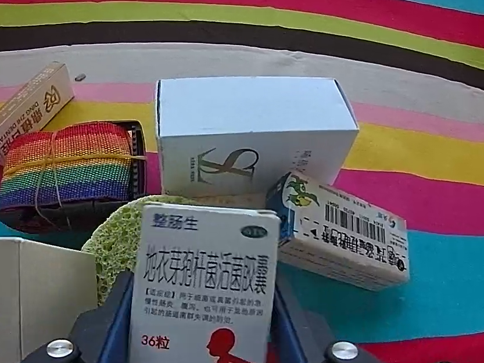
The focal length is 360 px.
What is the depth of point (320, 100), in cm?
14.4
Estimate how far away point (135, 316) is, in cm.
9.6
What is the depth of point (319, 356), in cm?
7.5
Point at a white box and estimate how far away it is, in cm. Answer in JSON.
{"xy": [230, 135], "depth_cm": 13.4}
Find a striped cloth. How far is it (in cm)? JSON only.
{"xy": [475, 59], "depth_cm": 29.9}
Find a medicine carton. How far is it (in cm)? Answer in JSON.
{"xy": [204, 266], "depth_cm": 9.8}
